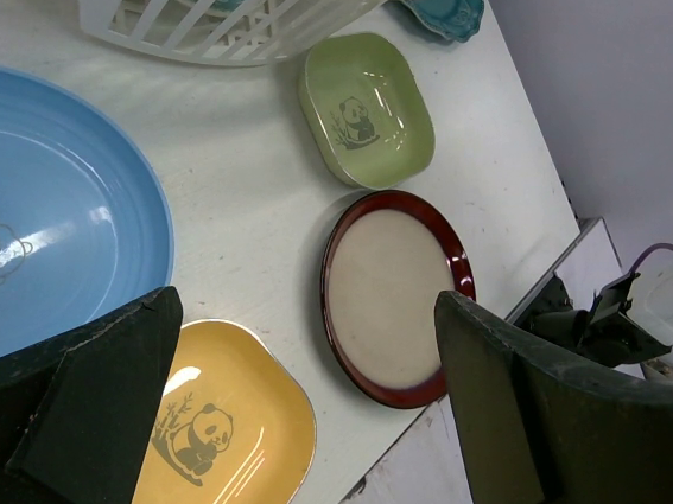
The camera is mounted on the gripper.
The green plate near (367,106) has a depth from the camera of 0.47m.
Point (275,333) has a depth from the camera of 0.37m.
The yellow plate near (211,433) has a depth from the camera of 0.32m.
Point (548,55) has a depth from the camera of 0.69m.
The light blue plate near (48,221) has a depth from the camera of 0.28m.
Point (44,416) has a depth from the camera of 0.08m.
